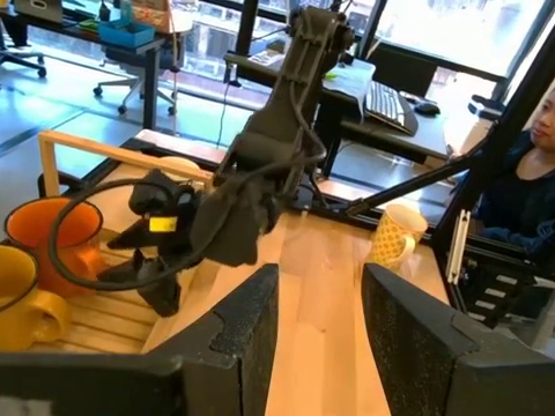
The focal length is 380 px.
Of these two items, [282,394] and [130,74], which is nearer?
[282,394]

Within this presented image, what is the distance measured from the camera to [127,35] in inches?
75.94

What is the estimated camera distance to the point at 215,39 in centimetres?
331.2

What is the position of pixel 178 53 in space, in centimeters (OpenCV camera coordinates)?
(-68.1, -106.4, 259.7)

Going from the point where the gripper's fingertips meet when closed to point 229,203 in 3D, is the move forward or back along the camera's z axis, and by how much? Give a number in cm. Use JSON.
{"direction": "forward", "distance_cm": 24.2}

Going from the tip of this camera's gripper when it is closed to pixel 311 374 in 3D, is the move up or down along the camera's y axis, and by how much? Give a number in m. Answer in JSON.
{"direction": "down", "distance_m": 0.209}

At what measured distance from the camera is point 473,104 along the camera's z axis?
3196mm

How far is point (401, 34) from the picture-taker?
334.9 centimetres

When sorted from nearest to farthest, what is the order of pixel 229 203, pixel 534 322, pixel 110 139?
pixel 229 203
pixel 534 322
pixel 110 139

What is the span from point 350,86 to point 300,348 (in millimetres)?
1022

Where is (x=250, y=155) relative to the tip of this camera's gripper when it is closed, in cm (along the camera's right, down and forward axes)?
(-4.1, -7.7, 29.8)

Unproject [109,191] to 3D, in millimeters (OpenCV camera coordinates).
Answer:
(-332, -33, 743)

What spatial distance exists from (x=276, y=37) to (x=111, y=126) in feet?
6.201

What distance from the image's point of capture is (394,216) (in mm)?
703

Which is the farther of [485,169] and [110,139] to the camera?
[110,139]

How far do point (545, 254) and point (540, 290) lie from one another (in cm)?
47.8

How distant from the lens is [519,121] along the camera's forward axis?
0.676 m

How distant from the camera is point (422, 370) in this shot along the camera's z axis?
0.224ft

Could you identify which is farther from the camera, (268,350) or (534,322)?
(534,322)

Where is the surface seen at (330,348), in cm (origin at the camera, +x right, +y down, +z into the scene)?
(7.8, 20.9, 55.3)

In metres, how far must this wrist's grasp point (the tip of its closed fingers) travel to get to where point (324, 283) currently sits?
0.571

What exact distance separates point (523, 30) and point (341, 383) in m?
3.794

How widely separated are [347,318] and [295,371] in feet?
0.468

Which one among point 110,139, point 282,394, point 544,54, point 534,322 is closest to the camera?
point 282,394

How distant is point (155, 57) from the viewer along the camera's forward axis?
2.264 meters

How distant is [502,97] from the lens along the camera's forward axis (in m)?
3.349

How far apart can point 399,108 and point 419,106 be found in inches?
7.53
